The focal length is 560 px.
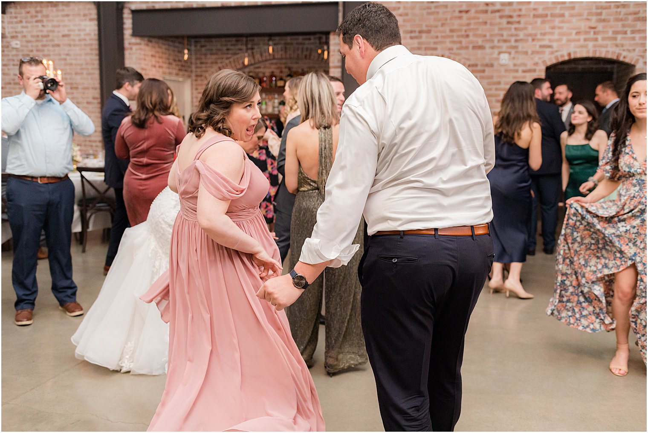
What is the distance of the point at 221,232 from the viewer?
2.05 metres

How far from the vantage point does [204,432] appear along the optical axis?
6.83 ft

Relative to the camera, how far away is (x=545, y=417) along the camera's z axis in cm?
273

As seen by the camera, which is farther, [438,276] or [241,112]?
[241,112]

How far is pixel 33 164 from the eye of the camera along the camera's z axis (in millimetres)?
3875

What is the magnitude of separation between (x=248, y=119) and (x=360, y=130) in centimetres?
76

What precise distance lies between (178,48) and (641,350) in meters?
8.99

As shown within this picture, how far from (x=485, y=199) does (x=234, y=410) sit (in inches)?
48.3

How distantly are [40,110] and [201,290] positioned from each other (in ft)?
8.29

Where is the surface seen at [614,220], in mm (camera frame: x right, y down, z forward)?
(1687, 25, 3244)

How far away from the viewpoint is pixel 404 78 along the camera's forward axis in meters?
1.69

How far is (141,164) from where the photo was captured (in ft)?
14.3

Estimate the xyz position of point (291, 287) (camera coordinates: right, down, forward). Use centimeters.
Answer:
(-10, 23, 180)

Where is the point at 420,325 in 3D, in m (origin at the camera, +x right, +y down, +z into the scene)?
(0.31, 0.35, 1.77)

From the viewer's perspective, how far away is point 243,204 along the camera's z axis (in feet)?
7.38

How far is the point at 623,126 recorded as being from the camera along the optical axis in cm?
321

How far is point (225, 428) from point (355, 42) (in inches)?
58.2

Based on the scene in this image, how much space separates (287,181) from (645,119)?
80.7 inches

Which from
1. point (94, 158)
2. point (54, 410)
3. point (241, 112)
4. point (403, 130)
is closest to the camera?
point (403, 130)

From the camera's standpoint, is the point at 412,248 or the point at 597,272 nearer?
the point at 412,248

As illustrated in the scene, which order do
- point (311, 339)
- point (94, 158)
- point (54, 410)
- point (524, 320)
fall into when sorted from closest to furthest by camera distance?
point (54, 410) < point (311, 339) < point (524, 320) < point (94, 158)

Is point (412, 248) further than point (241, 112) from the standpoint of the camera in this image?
No

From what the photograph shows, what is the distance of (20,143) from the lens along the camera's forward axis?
3.86 meters
